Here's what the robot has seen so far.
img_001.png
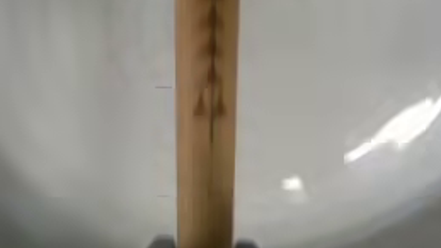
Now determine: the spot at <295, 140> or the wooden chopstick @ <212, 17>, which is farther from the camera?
The spot at <295, 140>
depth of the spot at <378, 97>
13.5 centimetres
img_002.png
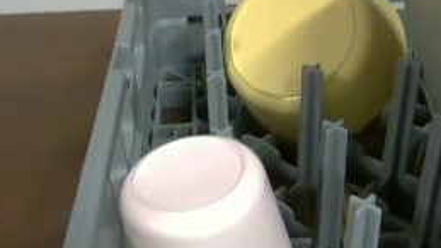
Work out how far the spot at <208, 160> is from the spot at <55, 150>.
22.9 centimetres
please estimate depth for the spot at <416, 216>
30.9 centimetres
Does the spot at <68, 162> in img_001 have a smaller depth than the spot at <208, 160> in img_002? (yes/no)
Yes
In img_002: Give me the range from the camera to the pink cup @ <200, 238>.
20.0 centimetres
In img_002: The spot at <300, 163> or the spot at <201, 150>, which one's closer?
The spot at <201, 150>
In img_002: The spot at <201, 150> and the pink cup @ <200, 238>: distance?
4.1 centimetres
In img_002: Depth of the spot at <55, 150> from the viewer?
41.8 centimetres
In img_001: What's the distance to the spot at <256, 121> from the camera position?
13.7 centimetres
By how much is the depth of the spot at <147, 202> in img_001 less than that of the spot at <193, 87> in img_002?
29.1 centimetres
